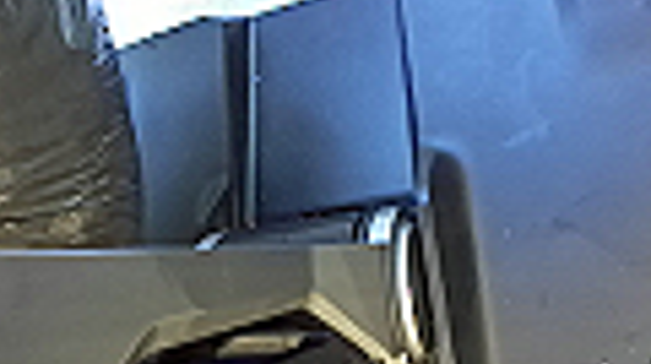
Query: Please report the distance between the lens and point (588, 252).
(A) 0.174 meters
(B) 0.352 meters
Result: (B) 0.352 meters
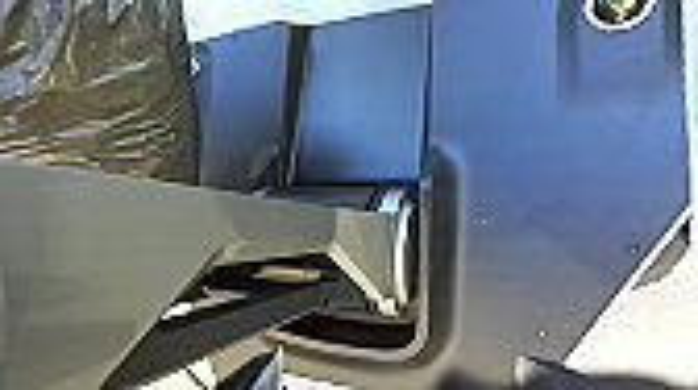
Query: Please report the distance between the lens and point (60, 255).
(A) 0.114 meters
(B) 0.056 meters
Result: (A) 0.114 meters
